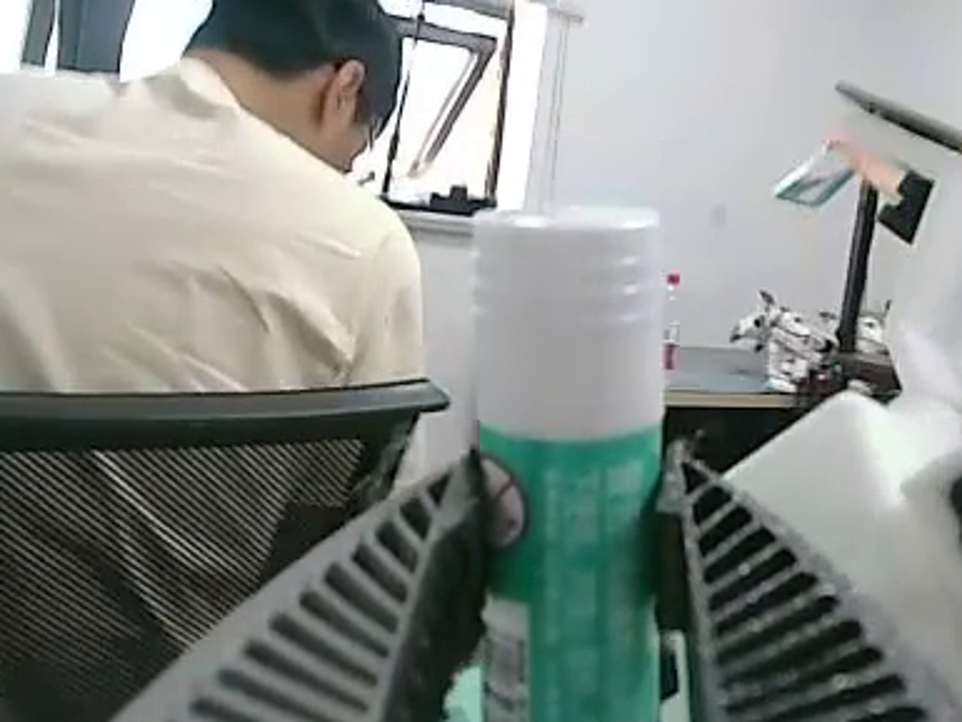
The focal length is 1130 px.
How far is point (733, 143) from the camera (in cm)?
328.3
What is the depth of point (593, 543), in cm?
11.8
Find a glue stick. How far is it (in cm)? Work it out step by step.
Location: (565, 278)
Opposite edges: (490, 534), (648, 534)
Apparent size = 648 - 490 = 158 px
True size ≈ 1.7 cm
Distance = focal length · true size / apparent size = 1130 · 1.7 / 158 = 12.2 cm
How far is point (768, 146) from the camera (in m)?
3.333
